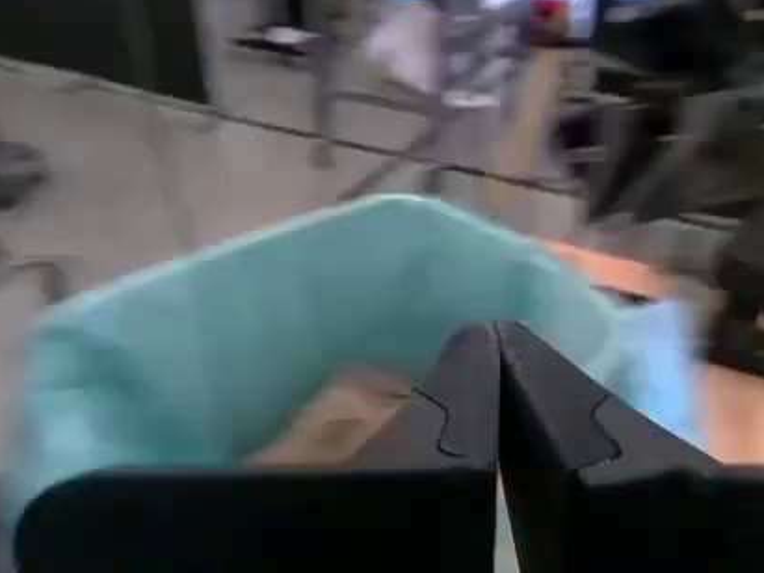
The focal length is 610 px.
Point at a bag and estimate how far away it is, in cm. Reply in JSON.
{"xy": [276, 313], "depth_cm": 32.8}
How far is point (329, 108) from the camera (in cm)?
298.0
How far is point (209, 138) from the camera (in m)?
3.17
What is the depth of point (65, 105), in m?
3.48
